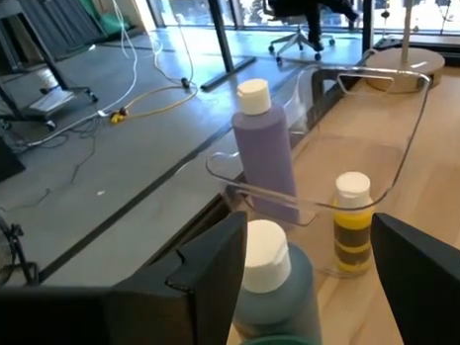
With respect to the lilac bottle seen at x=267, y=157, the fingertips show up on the right side of the frame.
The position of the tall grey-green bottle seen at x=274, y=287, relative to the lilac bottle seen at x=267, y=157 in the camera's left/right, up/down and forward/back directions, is 1 cm to the right, 7 cm down and 15 cm back.
